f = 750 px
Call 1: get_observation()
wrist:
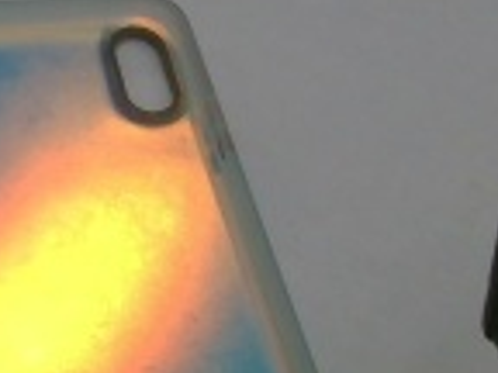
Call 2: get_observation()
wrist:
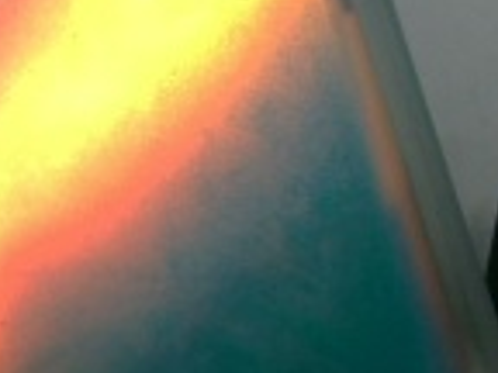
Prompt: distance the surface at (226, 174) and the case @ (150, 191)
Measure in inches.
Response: 0.4 inches

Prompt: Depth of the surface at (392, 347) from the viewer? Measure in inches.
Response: 4.2 inches

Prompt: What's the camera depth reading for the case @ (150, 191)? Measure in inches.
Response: 4.0 inches

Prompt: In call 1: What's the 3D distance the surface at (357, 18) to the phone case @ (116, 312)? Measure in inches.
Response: 4.9 inches

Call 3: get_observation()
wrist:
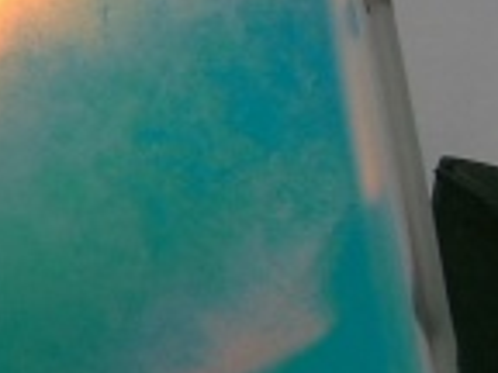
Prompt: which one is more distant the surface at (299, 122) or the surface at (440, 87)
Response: The surface at (440, 87)

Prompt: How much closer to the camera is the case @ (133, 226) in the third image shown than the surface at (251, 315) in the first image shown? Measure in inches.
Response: 3.5 inches

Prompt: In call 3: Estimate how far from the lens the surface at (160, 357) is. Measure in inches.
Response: 3.2 inches

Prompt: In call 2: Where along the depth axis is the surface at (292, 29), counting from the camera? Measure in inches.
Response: 4.4 inches

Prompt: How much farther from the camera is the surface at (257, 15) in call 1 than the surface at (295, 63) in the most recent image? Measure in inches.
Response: 5.2 inches

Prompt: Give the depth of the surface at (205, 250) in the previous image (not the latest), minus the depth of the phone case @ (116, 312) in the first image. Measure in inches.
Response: -2.3 inches

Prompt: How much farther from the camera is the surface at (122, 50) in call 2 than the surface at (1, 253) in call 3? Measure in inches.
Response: 1.0 inches

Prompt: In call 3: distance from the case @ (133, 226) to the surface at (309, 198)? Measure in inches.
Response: 0.8 inches

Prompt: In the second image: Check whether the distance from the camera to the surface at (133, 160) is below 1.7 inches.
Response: No

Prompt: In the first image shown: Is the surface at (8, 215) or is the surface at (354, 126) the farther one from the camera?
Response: The surface at (354, 126)

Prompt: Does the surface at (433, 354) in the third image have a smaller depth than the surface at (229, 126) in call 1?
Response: Yes

